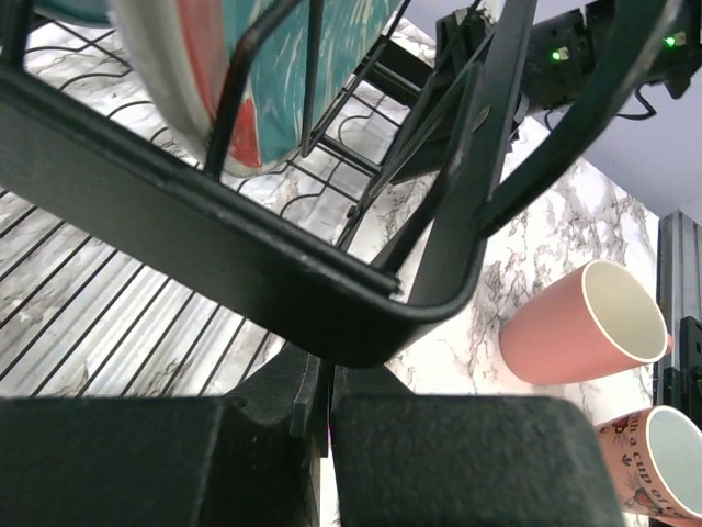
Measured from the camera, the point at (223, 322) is 29.3 centimeters away.
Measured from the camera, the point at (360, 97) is 47.4 centimeters away.
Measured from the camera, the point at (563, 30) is 26.2 centimeters away.
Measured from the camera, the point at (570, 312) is 30.6 centimeters away.
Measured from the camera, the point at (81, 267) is 27.3 centimeters away.
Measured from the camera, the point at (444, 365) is 34.9 centimeters away.
